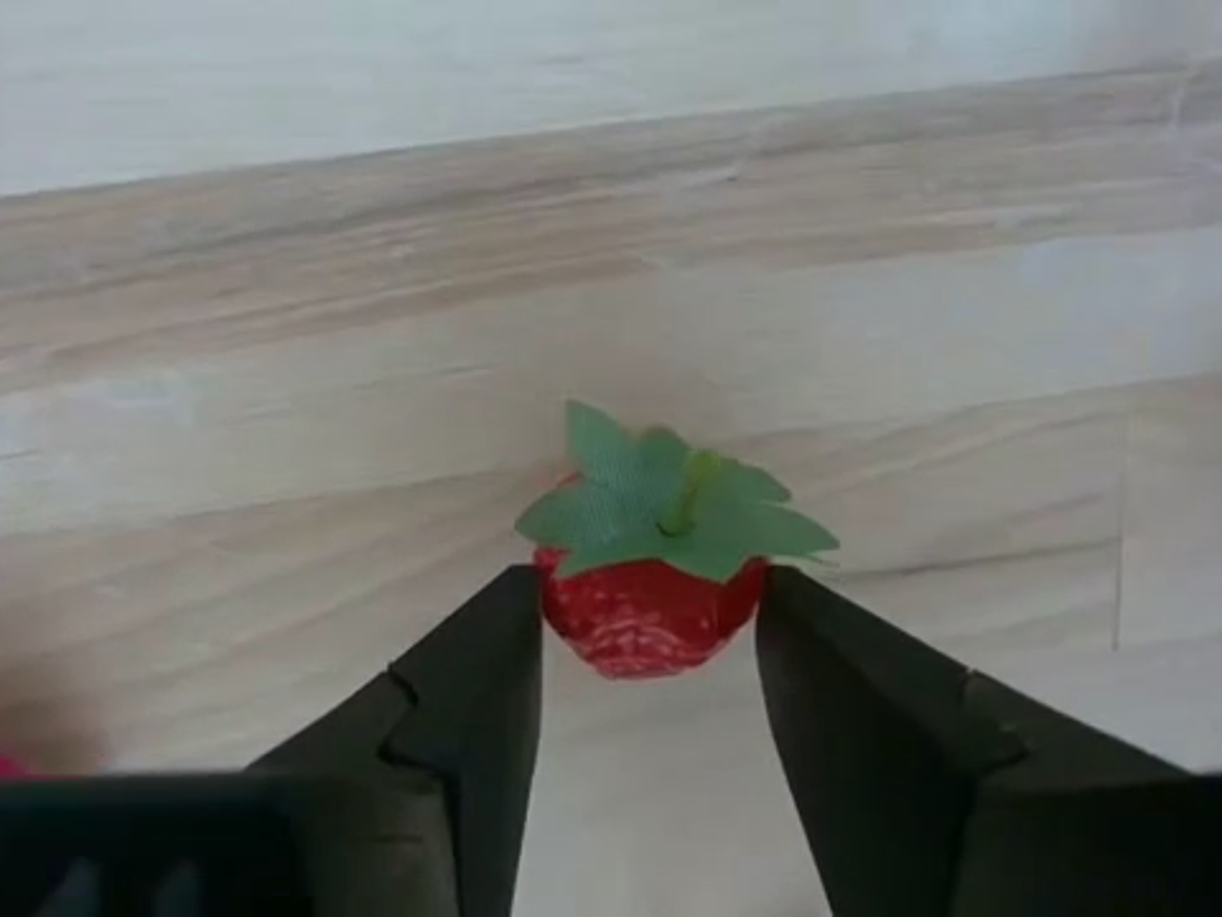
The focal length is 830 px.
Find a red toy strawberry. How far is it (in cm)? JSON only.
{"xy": [663, 526], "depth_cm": 10.7}
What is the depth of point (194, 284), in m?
0.114
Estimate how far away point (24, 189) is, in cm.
10.9
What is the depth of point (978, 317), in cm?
12.6
